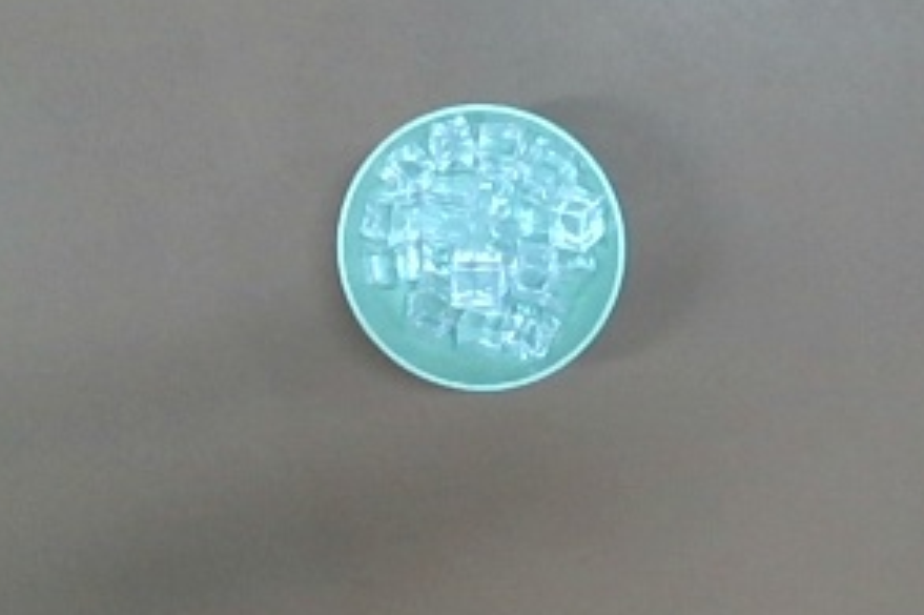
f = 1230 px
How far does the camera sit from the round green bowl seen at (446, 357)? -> Roughly 0.594 metres
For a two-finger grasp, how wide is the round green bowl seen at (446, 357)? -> Roughly 0.136 metres
